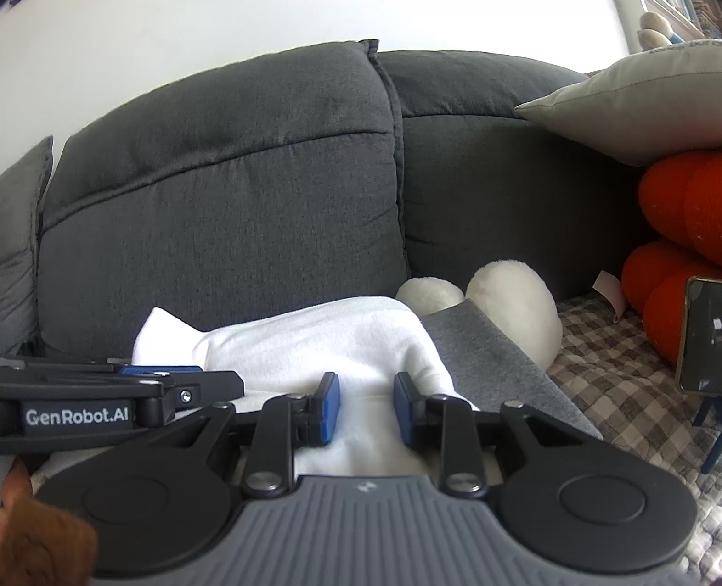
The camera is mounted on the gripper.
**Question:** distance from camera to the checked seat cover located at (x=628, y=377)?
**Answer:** Depth: 22.2 cm.

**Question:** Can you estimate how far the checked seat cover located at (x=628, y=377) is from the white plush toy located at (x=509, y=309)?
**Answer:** Just about 13.7 cm.

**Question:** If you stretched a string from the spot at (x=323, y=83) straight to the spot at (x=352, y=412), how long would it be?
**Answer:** Estimated: 39.9 cm.

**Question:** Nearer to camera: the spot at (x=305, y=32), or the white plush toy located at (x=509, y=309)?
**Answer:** The white plush toy located at (x=509, y=309) is closer to the camera.

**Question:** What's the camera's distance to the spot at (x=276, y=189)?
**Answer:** 35.1 cm, roughly.

